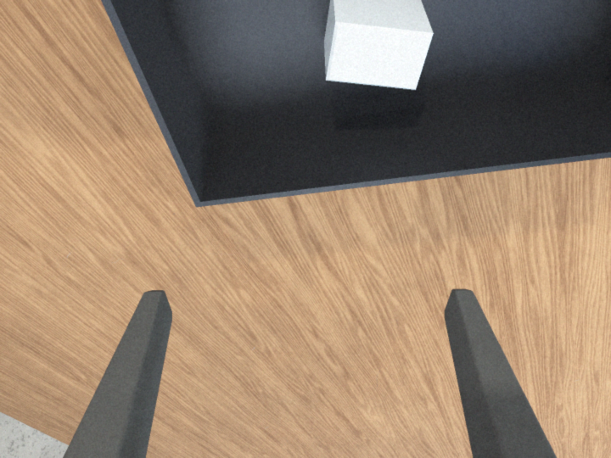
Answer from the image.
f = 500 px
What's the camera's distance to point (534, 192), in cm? It's roughly 35.5 centimeters from the lens.
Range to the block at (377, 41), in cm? Somewhere near 22.4 centimeters.
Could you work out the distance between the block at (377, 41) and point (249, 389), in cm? Around 46.5 centimeters.
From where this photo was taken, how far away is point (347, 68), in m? It's roughly 0.234 meters from the lens.
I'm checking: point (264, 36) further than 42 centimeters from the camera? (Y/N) N.
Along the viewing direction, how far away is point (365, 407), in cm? 62.3 centimeters or so.
